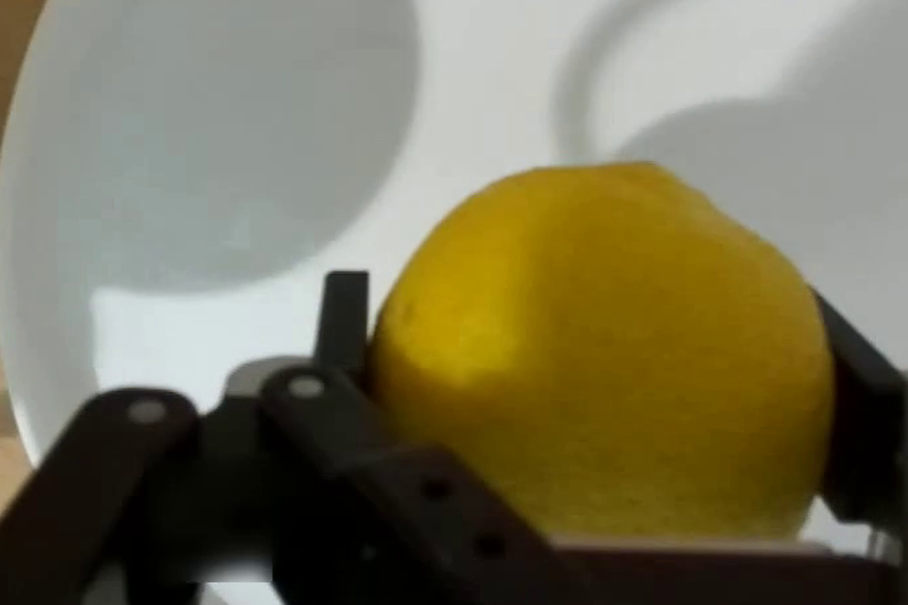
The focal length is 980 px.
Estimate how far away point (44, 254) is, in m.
0.191
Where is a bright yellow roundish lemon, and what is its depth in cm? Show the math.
Location: (609, 362)
Edge pixels: (372, 351), (828, 351)
Span in the image = 828 - 372 = 456 px
Real span ≈ 6.3 cm
Depth = focal length · real span / span in the image = 980 · 6.3 / 456 = 13.5 cm
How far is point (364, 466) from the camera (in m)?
0.098
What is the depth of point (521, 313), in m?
0.129
